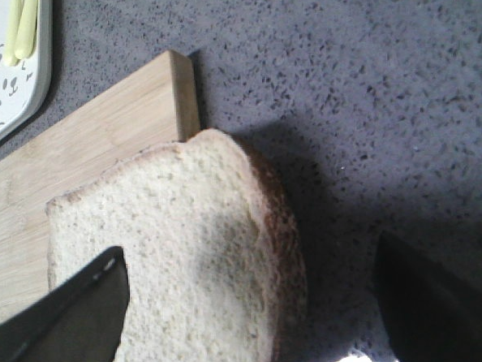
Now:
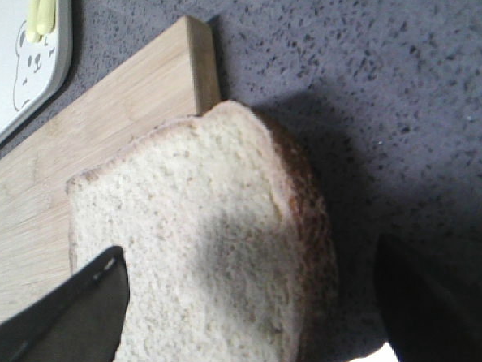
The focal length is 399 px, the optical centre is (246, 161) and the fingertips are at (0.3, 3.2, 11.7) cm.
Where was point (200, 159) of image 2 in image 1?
[183, 181]
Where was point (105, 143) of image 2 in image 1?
[86, 166]
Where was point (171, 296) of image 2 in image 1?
[153, 310]
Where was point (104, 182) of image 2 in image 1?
[86, 203]
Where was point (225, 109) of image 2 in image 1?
[208, 136]
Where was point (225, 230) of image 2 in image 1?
[206, 246]
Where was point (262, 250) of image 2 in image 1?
[240, 263]
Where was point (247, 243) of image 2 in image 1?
[227, 257]
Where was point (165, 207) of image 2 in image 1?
[149, 226]
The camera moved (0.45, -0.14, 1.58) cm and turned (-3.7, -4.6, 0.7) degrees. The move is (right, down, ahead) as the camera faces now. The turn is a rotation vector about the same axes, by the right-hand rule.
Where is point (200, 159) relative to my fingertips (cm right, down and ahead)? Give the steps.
Match in image 1: (183, 181)
Lens distortion: small
Without the rotation = (183, 181) rotated by (3.7, 4.6, -0.7) degrees = (216, 156)
Disparity in x = 216 - 200 = 16 px
Pixels from centre = 216 - 246 = -30 px
Depth = (focal length · move right - pixels from centre · move ahead) / disparity = (399 · 0.45 - (-30) · 1.58) / 16 = (179.55 - (-47.4)) / 16 = 226.95 / 16 = 14.2 cm
Right of the camera = (x - centre x) · depth / focal length = (200 - 246) · 14.2 / 399 = -1.6 cm
Down from the camera = (y - centre y) · depth / focal length = (159 - 161) · 14.2 / 399 = -0.1 cm
Offset = (right, down, depth) - fingertips = (-1.6, -0.1, 14.2) - (0.3, 3.2, 11.7) = (-1.9, -3.3, 2.5) cm
Would the fingertips close on that exact spot? no
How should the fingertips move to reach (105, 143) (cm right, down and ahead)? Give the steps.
Match in image 1: (86, 166)
Lens distortion: small
Without the rotation = (86, 166) rotated by (3.7, 4.6, -0.7) degrees = (122, 142)
Disparity in x = 122 - 105 = 17 px
Pixels from centre = 122 - 246 = -124 px
Depth = (focal length · move right - pixels from centre · move ahead) / disparity = (399 · 0.45 - (-124) · 1.58) / 17 = (179.55 - (-195.92)) / 17 = 375.47 / 17 = 22.1 cm
Right of the camera = (x - centre x) · depth / focal length = (105 - 246) · 22.1 / 399 = -7.8 cm
Down from the camera = (y - centre y) · depth / focal length = (143 - 161) · 22.1 / 399 = -1.0 cm
Offset = (right, down, depth) - fingertips = (-7.8, -1.0, 22.1) - (0.3, 3.2, 11.7) = (-8.1, -4.2, 10.4) cm
Would the fingertips close on that exact spot? no
